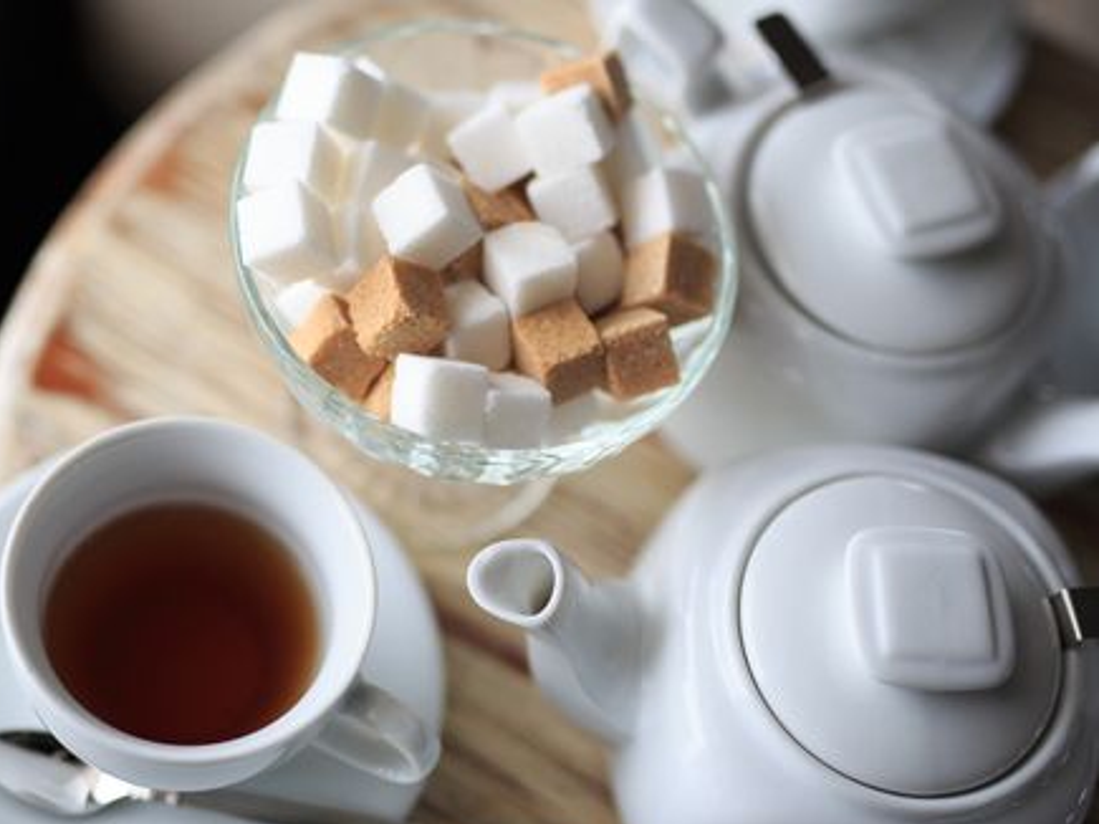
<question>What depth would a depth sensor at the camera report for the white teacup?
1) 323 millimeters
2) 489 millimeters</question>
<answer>2</answer>
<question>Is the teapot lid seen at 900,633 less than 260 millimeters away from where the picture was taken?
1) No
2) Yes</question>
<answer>1</answer>
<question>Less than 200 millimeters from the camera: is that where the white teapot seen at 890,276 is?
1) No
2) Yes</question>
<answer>1</answer>
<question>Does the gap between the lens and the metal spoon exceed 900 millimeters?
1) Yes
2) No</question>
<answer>2</answer>
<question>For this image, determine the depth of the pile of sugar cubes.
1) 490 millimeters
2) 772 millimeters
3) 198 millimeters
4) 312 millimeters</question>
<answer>1</answer>
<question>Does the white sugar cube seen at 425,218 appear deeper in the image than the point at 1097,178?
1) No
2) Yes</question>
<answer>1</answer>
